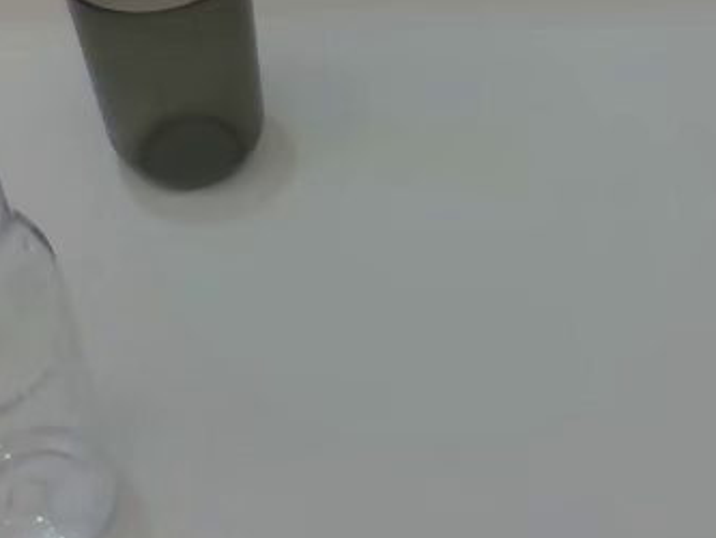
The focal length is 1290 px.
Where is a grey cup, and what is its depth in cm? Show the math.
Position in the image: (192, 7)
Edge pixels: (83, 54), (255, 37)
Apparent size = sqrt((255 - 83)^2 + (54 - 37)^2) = 173 px
True size ≈ 6.5 cm
Distance = focal length * true size / apparent size = 1290 * 6.5 / 173 = 48.5 cm
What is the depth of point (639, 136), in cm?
54.3
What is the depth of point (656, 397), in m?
0.449
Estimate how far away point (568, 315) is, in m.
0.475
